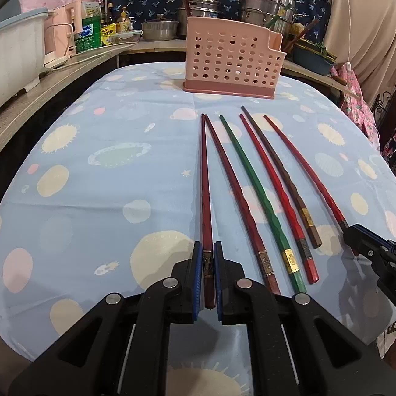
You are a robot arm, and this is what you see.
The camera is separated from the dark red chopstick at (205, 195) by 16 centimetres.
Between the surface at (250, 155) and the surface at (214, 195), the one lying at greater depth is the surface at (250, 155).
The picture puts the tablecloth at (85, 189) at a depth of 16 centimetres.
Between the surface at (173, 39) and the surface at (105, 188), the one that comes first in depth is the surface at (105, 188).
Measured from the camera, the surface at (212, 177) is 18 centimetres away.
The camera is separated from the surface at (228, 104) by 28 centimetres.
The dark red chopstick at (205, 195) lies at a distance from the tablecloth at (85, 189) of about 12 centimetres.
